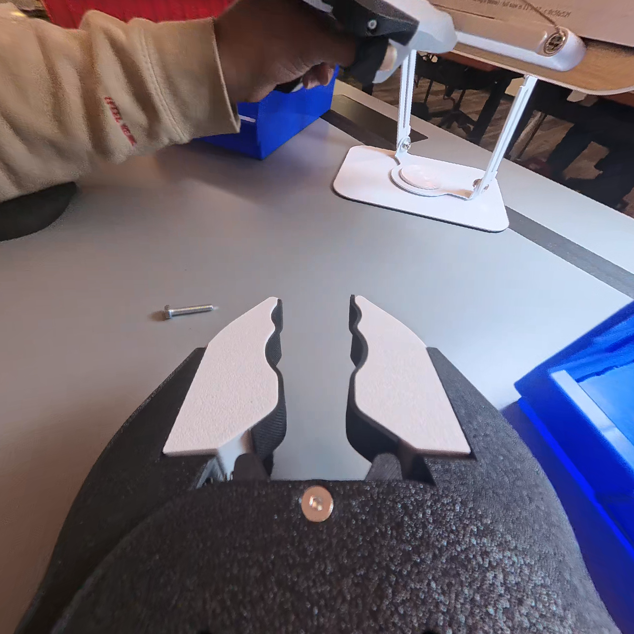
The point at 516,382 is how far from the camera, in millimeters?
174
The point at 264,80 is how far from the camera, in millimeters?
230
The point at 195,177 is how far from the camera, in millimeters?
345
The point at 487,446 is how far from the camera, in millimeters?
63
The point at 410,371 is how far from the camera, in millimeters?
84
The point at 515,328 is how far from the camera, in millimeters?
239
